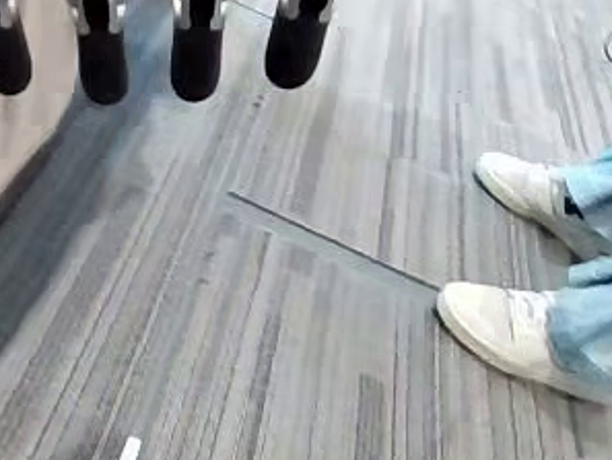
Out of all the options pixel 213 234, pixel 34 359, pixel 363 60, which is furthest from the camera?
pixel 363 60

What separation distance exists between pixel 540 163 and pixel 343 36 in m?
0.429

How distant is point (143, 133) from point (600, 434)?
65.6 centimetres

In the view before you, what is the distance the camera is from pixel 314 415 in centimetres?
67.1

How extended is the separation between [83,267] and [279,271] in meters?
0.238

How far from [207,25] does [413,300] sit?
71.7cm

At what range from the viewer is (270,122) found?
98.3 centimetres

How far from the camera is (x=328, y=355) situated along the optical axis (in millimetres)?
731

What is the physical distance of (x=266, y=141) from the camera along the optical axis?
37.19 inches

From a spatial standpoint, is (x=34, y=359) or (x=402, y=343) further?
(x=402, y=343)

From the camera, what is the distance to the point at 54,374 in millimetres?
563

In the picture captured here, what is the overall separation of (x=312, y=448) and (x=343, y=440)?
0.126 ft

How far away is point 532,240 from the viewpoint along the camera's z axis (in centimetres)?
104.2

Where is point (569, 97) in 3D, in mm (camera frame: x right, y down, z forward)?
(543, -277, 1484)

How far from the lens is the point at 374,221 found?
921mm

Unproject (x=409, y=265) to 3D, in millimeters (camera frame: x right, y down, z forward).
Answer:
(132, 47, 890)

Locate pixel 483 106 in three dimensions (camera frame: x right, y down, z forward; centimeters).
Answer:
(32.5, -23.2, 129.6)

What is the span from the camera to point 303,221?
86.2 centimetres

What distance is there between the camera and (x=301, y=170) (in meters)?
0.932

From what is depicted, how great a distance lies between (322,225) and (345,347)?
18.5cm

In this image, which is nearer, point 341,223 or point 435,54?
point 341,223

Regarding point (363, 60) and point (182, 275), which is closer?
point (182, 275)

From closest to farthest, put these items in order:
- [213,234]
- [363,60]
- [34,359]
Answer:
[34,359] < [213,234] < [363,60]
